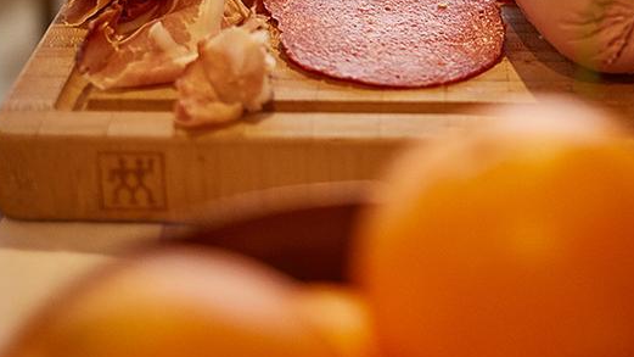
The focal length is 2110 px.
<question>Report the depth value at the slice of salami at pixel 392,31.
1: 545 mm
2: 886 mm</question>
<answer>2</answer>
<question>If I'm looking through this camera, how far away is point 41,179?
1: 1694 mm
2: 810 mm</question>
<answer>2</answer>
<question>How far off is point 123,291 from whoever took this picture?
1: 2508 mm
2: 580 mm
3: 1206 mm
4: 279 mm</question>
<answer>2</answer>
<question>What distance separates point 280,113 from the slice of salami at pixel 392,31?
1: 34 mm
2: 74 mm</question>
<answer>2</answer>
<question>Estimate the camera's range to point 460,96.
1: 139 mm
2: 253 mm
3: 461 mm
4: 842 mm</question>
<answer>4</answer>
